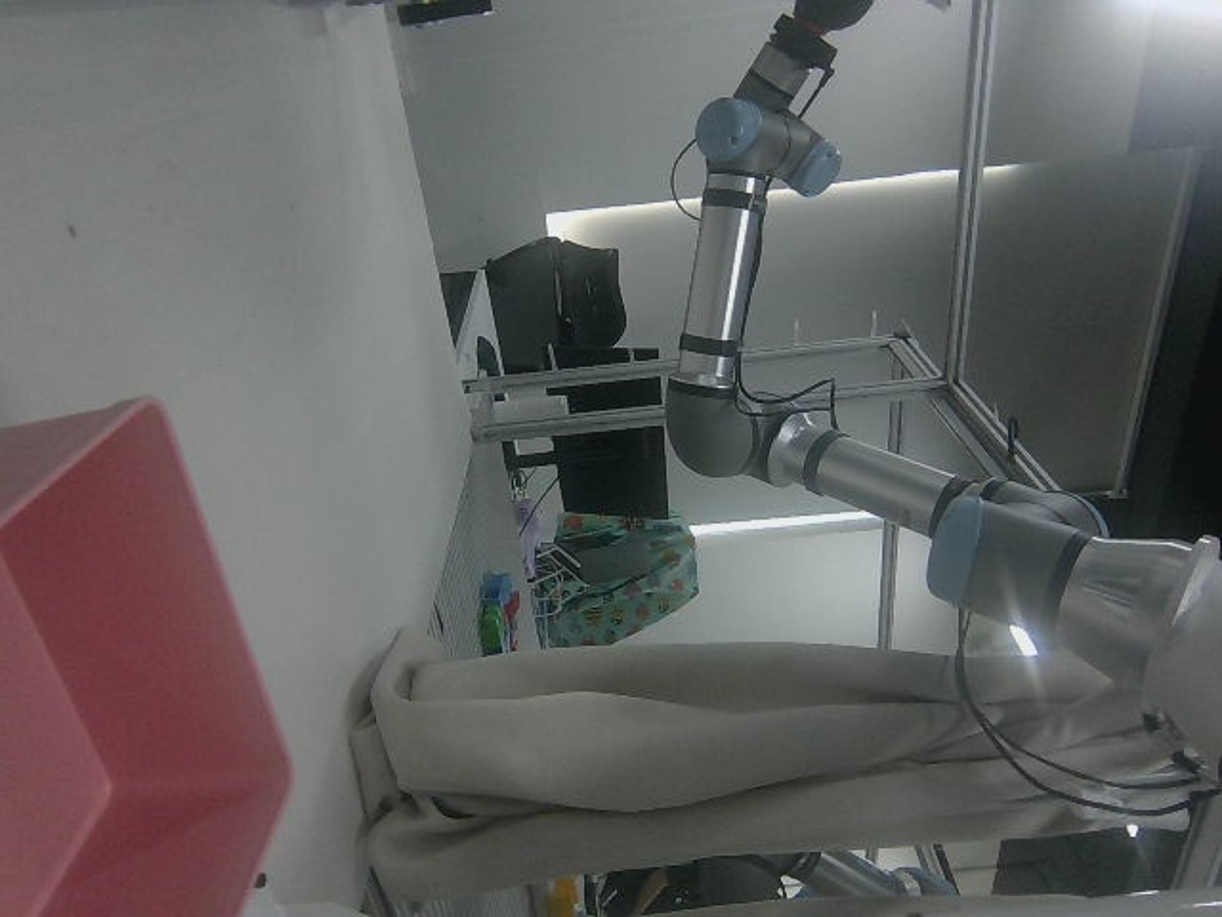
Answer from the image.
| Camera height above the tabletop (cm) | 31.7 |
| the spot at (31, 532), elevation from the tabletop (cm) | 1.9 |
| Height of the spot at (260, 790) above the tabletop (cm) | 8.6 |
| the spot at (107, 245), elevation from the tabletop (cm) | 0.0 |
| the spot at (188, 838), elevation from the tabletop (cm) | 5.8 |
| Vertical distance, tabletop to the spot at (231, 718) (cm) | 8.0 |
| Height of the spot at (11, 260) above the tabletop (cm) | 0.0 |
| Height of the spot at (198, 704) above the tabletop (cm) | 6.6 |
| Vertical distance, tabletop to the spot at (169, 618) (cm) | 6.9 |
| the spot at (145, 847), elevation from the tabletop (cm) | 3.7 |
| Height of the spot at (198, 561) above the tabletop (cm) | 9.3 |
